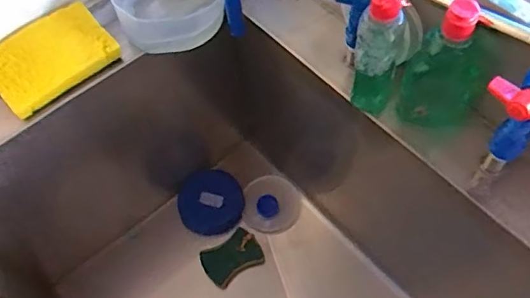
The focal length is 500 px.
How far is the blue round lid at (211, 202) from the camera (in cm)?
93.2
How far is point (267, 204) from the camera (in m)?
0.93
